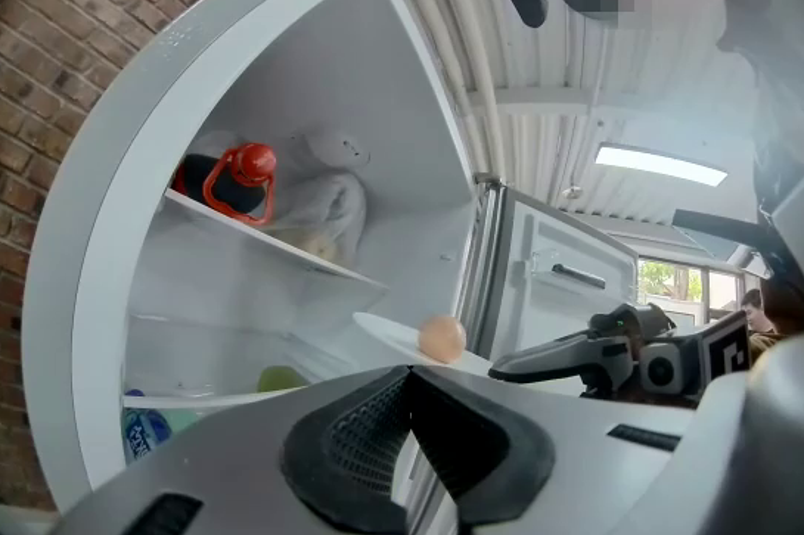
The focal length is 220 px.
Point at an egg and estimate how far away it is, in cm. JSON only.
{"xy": [441, 338], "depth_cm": 17.7}
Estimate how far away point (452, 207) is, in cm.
47.2
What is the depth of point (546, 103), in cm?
130.6
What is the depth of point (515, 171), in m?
2.321
